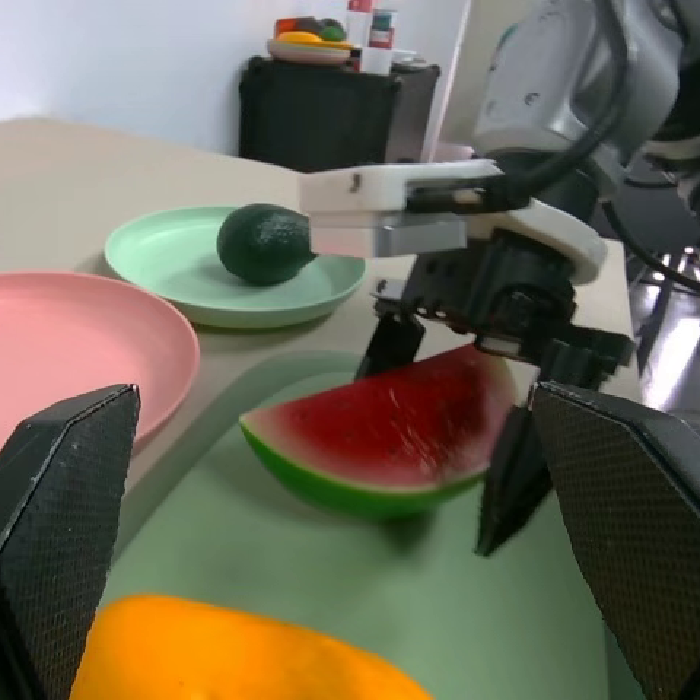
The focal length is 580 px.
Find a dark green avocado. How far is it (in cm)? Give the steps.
Pixel: (263, 244)
Edge pixels: (266, 204), (266, 285)
Span in pixels = 285 - 204 = 81 px
Real span ≈ 5.7 cm
Distance from the camera = focal length × real span / span in pixels = 580 × 5.7 / 81 = 40.8 cm
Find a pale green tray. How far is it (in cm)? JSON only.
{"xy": [201, 535], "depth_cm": 22.7}
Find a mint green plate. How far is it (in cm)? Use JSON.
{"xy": [162, 251], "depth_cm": 46.7}
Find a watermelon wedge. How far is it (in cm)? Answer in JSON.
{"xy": [387, 445], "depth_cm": 21.2}
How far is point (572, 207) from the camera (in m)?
0.215
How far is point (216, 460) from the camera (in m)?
0.264
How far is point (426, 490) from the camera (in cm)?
20.6
